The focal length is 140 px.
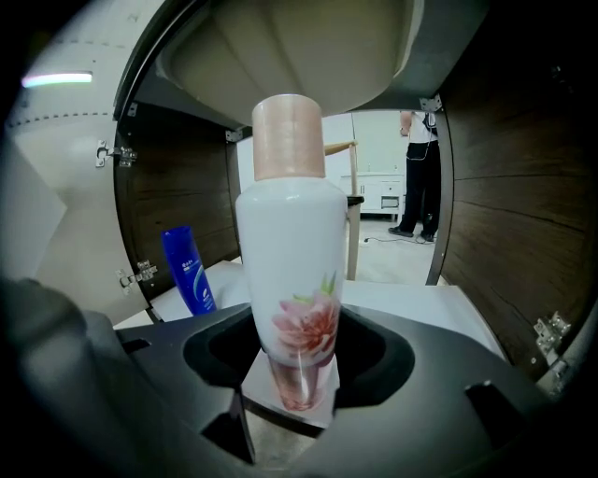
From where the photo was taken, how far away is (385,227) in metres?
1.667

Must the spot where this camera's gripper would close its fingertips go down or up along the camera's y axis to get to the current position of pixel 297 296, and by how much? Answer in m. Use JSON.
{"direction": "up", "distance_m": 0.022}

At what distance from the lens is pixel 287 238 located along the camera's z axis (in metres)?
0.066

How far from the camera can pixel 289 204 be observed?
0.065 m

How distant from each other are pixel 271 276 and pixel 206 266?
484 millimetres

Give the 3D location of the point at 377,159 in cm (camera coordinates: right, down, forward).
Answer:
(144.7, -142.7, 221.7)

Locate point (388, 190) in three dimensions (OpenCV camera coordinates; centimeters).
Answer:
(130.1, -65.9, 179.5)

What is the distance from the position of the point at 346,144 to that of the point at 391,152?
2.417 meters

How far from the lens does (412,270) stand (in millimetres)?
702

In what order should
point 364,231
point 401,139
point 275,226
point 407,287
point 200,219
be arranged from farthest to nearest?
1. point 401,139
2. point 364,231
3. point 200,219
4. point 407,287
5. point 275,226

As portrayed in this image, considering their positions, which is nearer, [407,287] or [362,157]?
[407,287]

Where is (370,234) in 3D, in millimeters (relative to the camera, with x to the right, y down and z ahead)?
(760, -14, 1397)

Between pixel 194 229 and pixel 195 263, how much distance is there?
0.267 m

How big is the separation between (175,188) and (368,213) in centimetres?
244.6

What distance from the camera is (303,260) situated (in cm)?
6.8

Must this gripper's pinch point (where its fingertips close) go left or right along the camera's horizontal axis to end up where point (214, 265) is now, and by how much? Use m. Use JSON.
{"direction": "left", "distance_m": 0.289}

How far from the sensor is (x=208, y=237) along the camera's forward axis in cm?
43.7

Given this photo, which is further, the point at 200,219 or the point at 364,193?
the point at 364,193

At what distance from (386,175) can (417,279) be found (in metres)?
1.731

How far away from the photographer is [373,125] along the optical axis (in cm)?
206.5

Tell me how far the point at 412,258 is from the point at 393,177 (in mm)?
1479

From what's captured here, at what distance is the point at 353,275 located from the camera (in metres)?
0.422

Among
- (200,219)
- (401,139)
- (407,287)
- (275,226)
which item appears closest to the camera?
(275,226)

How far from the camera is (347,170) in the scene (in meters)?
2.421

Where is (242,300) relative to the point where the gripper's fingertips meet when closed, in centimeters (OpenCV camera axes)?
(-11.4, 8.5, 16.9)

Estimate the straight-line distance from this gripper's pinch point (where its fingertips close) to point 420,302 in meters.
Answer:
0.284

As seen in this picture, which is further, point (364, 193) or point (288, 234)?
point (364, 193)
